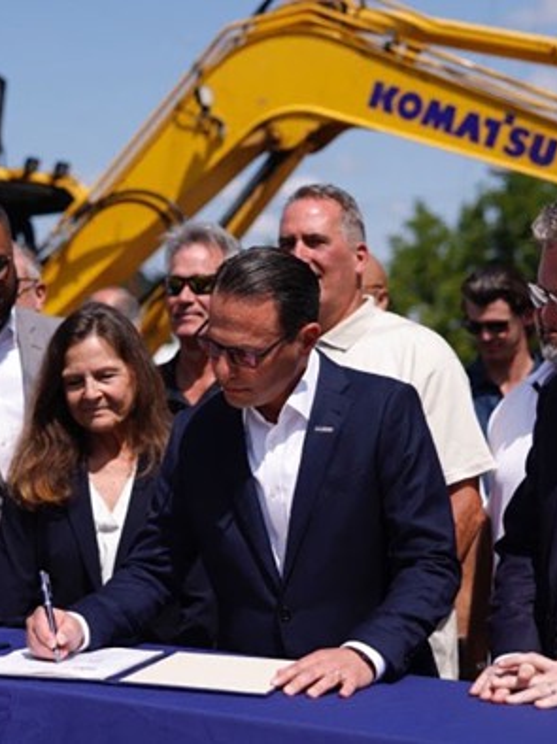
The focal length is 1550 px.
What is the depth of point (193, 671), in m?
3.074
